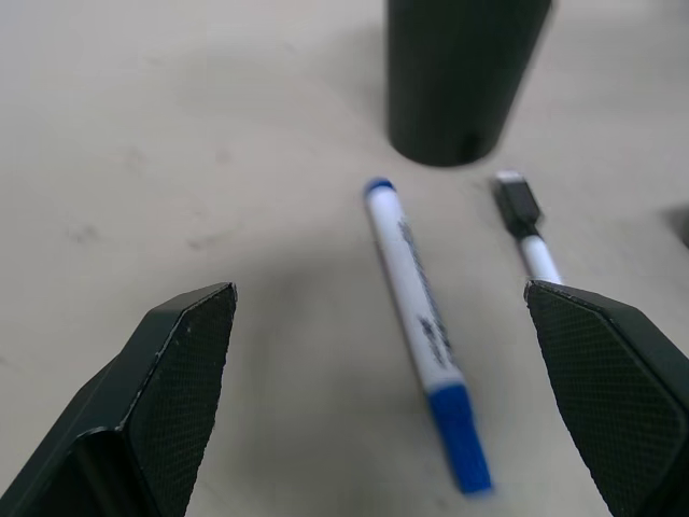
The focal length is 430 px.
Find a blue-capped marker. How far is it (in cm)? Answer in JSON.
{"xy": [421, 335], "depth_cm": 14.3}
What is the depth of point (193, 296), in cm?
8.7
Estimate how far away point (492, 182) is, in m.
0.196
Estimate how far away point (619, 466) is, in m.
0.068
